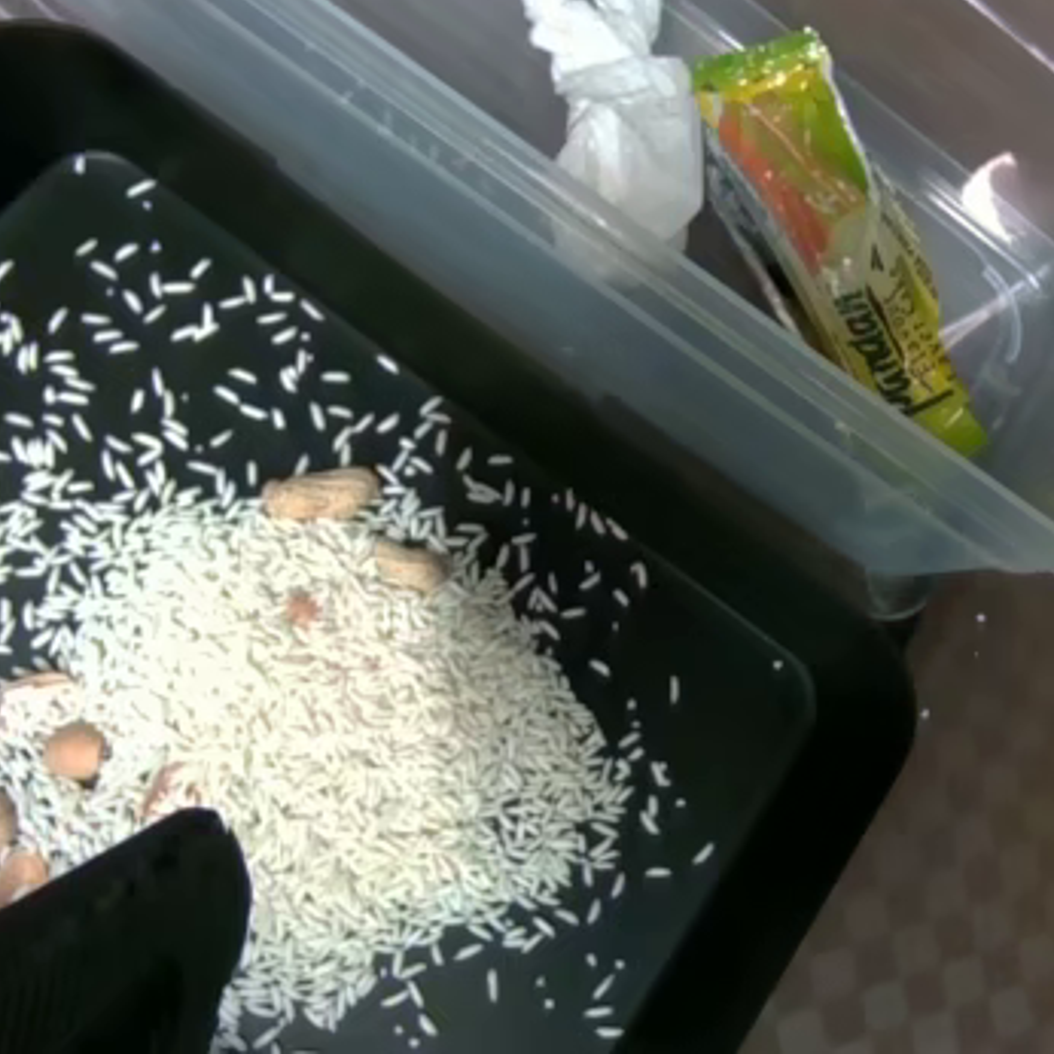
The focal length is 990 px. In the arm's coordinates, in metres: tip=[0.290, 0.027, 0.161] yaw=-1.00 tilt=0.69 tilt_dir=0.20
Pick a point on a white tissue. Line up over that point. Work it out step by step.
White tissue: at (632, 150)
Going straight down, the gripper lands at: (484, 751)
Error right in the image: about 0.027 m
Error up in the image: about 0.151 m
Image right, in the arm's axes = (cos(yaw), sin(yaw)) = (cos(-1.00), sin(-1.00)) = (0.540, -0.841)
Image up, in the arm's axes = (-sin(yaw), cos(yaw)) = (0.841, 0.540)
Move = error right * image right + error up * image up = 0.027 * (0.540, -0.841) + 0.151 * (0.841, 0.540) = (0.142, 0.059) m
New position = tip + move = (0.290, 0.027) + (0.142, 0.059) = (0.432, 0.086) m
Length of the move = sqrt(0.142^2 + 0.059^2) = 0.154 m
Already lined up (within 0.02 m)? 0.154 >= 0.02, so no
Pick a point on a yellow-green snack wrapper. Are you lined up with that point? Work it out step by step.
Yellow-green snack wrapper: at (814, 217)
Going straight down, the gripper lands at: (484, 751)
Error right in the image: about 0.082 m
Error up in the image: about 0.147 m
Image right, in the arm's axes = (cos(yaw), sin(yaw)) = (cos(-1.00), sin(-1.00)) = (0.540, -0.841)
Image up, in the arm's axes = (-sin(yaw), cos(yaw)) = (0.841, 0.540)
Move = error right * image right + error up * image up = 0.082 * (0.540, -0.841) + 0.147 * (0.841, 0.540) = (0.168, 0.010) m
New position = tip + move = (0.290, 0.027) + (0.168, 0.010) = (0.458, 0.037) m
Length of the move = sqrt(0.168^2 + 0.010^2) = 0.168 m
Lined up (within 0.02 m)? 0.168 >= 0.02, so no
